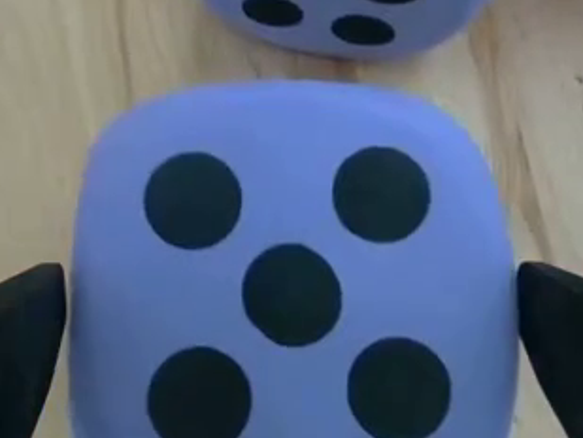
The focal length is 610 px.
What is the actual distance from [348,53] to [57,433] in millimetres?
133

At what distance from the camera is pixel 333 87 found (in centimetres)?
10.7

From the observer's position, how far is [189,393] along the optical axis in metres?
0.098

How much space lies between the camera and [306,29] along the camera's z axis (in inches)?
6.73

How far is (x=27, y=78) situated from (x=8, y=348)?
118 millimetres

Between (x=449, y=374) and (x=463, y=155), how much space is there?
3.6 centimetres

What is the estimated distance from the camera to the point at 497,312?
104 mm

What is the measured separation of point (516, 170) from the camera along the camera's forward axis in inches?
7.25

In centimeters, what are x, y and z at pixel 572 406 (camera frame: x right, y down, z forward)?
(4.2, 2.8, 9.8)

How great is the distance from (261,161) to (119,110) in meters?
0.091

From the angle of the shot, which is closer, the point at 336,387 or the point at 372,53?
the point at 336,387

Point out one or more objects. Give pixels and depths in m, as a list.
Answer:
- die (95, 312): 0.100 m

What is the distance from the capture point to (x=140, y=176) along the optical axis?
0.102 m

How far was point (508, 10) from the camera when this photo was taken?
19.4cm

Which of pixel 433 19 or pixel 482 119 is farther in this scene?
pixel 482 119

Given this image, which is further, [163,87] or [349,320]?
[163,87]

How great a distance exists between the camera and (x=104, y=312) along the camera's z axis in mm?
100

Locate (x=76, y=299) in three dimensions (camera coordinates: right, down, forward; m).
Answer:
(-0.037, 0.014, 0.103)
